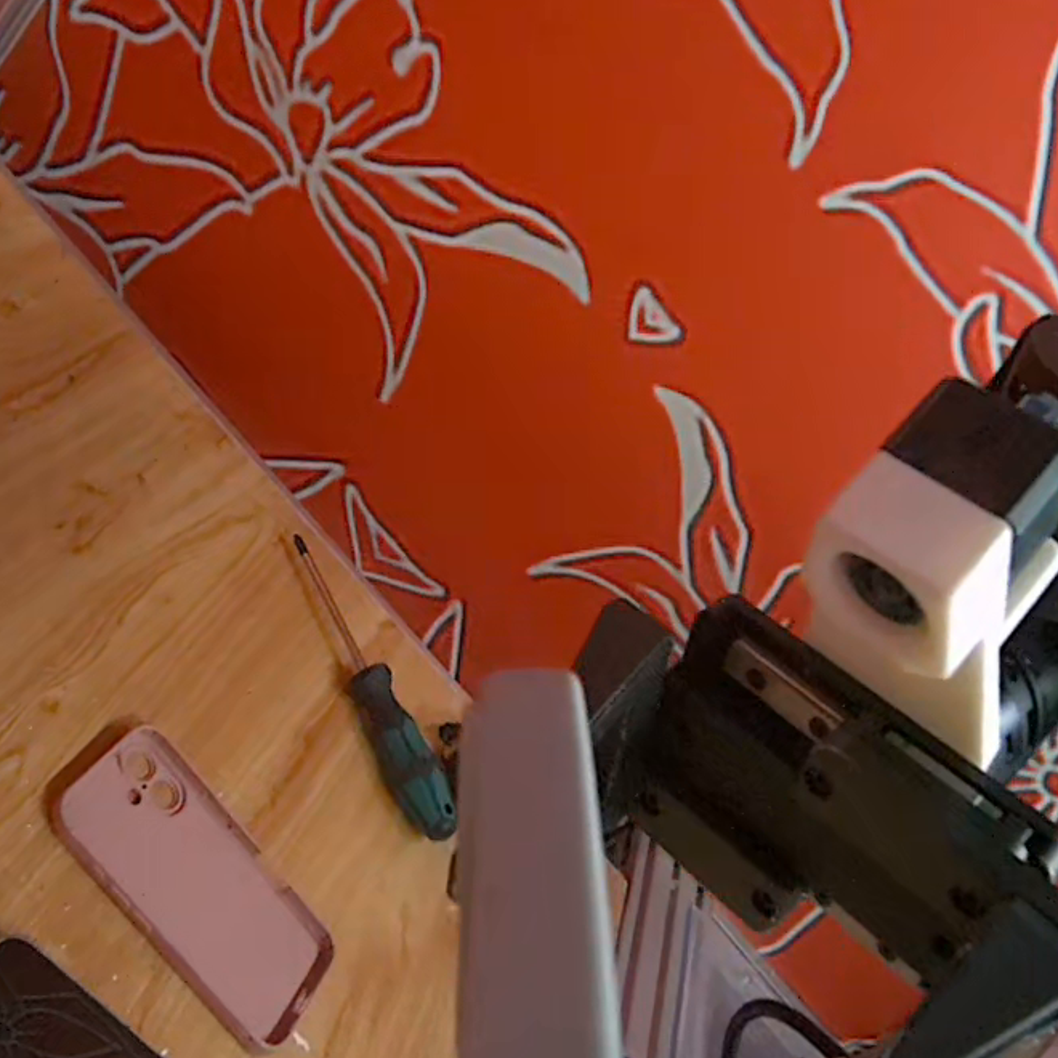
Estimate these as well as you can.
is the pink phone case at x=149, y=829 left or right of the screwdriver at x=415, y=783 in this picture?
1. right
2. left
2
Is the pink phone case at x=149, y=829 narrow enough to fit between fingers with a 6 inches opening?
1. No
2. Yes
2
